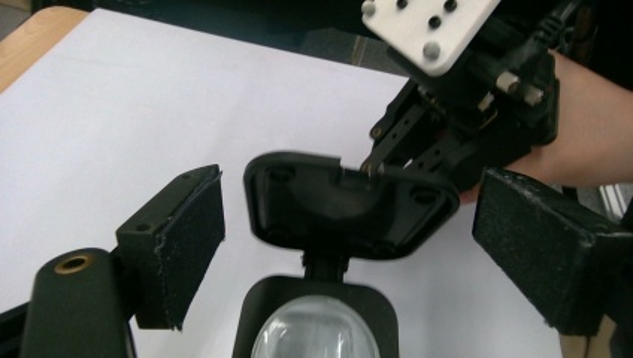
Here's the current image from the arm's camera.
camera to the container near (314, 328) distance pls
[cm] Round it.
About 15 centimetres
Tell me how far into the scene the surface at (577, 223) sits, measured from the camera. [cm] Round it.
About 7 centimetres
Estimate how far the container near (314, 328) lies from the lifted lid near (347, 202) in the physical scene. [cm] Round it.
About 7 centimetres
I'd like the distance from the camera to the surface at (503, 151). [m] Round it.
About 0.15 metres
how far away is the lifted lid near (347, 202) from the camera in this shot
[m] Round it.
About 0.11 metres
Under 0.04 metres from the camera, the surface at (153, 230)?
No
